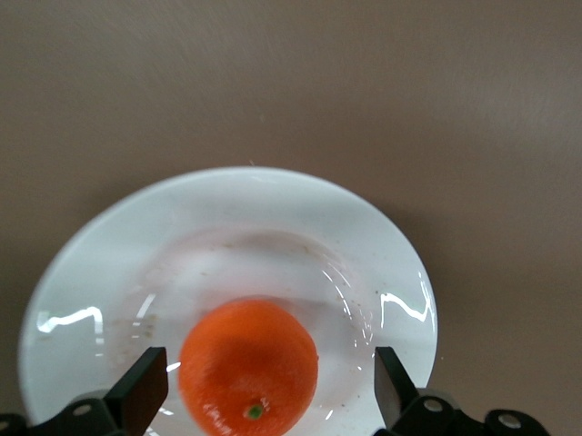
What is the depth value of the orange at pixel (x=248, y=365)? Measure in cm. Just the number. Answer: 16.6
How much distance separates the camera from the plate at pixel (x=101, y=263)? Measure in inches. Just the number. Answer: 7.2
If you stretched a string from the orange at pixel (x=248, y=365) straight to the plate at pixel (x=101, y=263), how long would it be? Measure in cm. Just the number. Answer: 9.4
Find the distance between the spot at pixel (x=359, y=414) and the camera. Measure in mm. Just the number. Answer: 242
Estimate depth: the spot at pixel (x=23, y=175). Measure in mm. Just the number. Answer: 186
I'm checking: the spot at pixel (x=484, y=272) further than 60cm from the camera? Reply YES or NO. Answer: NO
